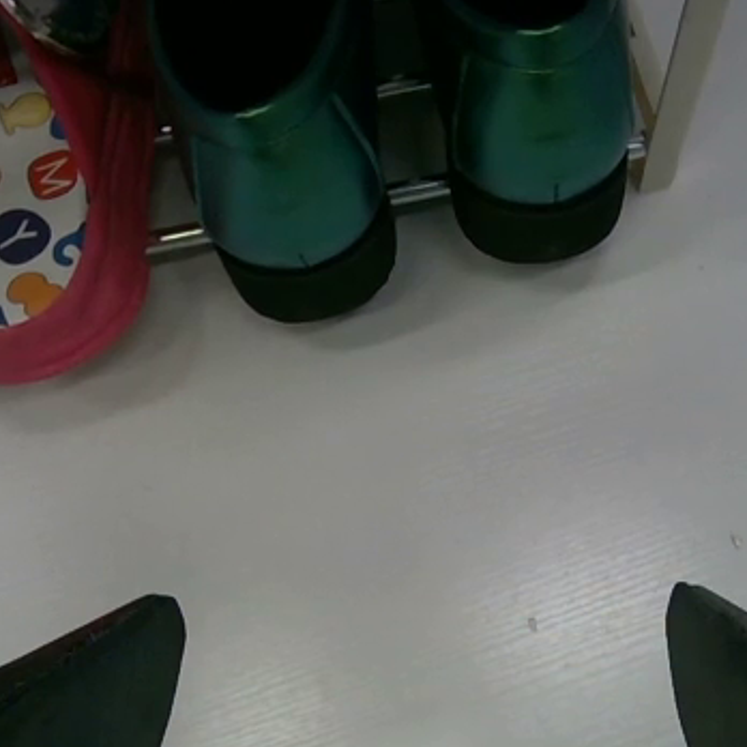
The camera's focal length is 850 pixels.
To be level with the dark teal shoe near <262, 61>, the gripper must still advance 21 centimeters.
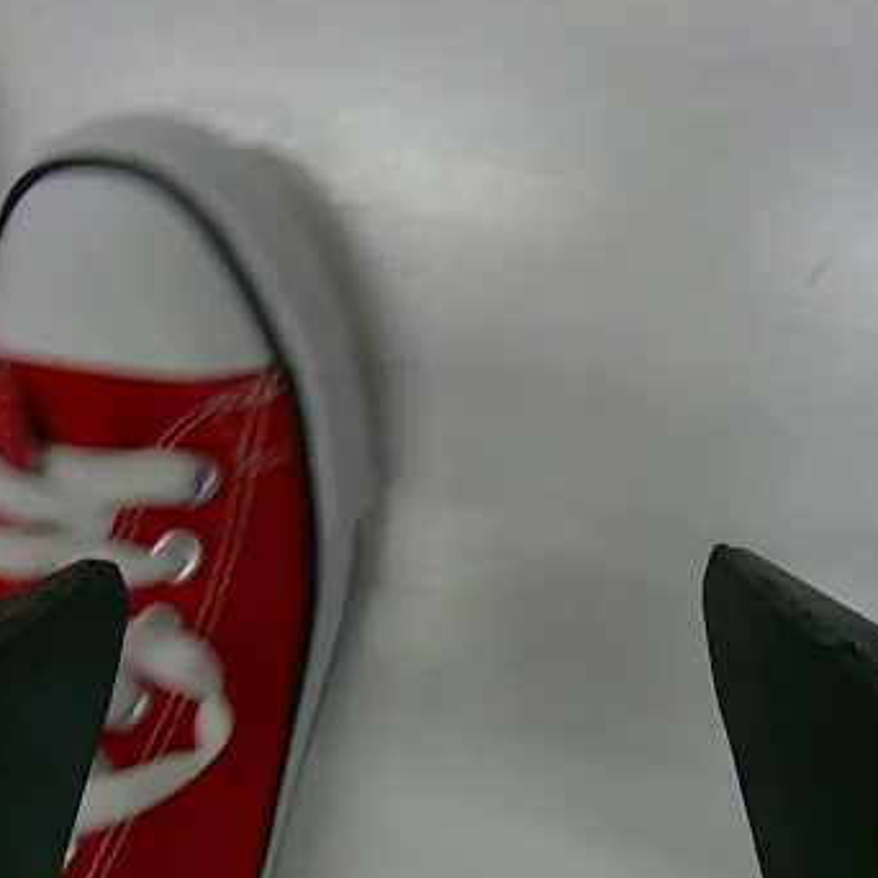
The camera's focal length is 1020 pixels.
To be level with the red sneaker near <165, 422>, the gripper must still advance 5 centimeters.
